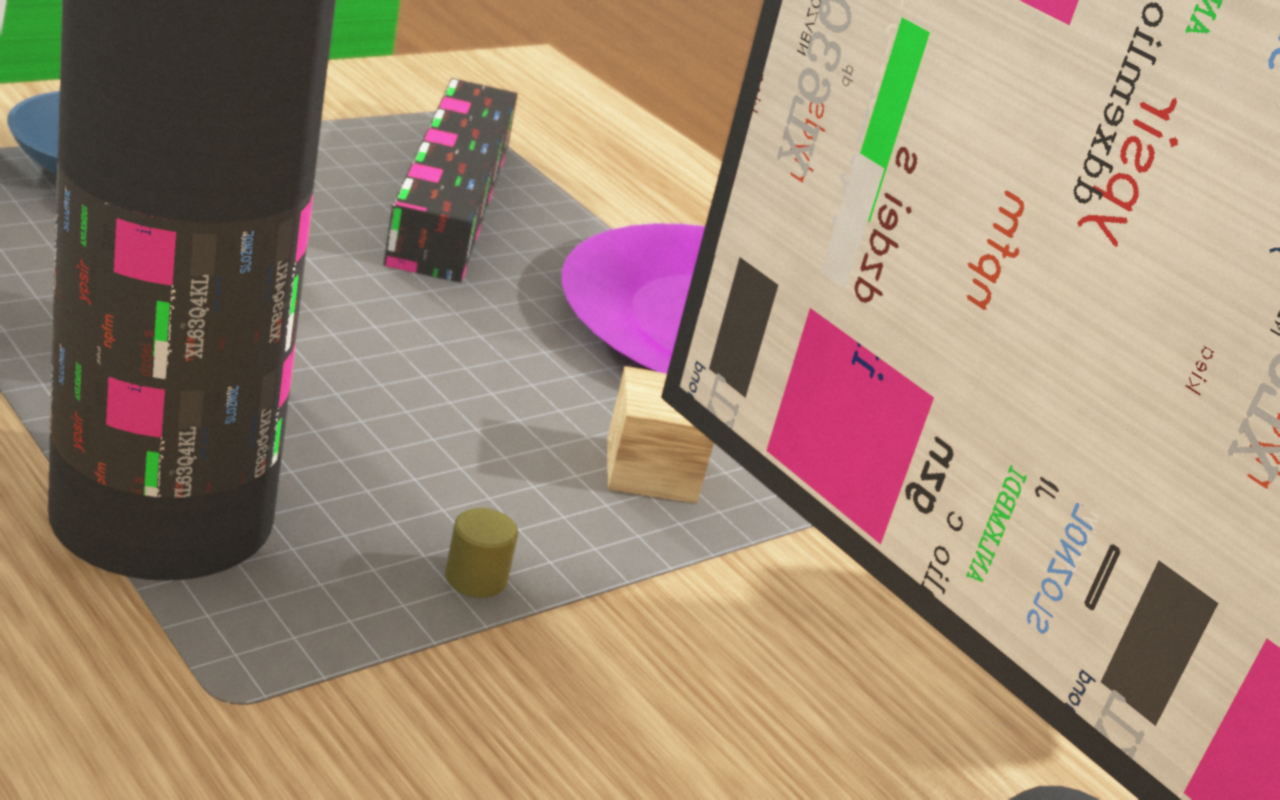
The cylinder seen at (x=481, y=552) is how far from the camera?
Around 64.4 cm
The block seen at (x=654, y=443) is how far from the camera?
Around 72.8 cm
The box seen at (x=451, y=181) is how far from the camera?
Around 88.9 cm
The surface at (x=1261, y=666) is how far from the camera?
Around 45.9 cm
The surface at (x=630, y=347) is how far from the camera?
Around 82.7 cm
The surface at (x=682, y=321) is how far from the camera?
Around 62.1 cm
What's the camera's distance to the surface at (x=199, y=457)?
Around 60.0 cm
Measure how far the block seen at (x=654, y=443) and the cylinder seen at (x=481, y=552) are from each other.
Around 11.6 cm
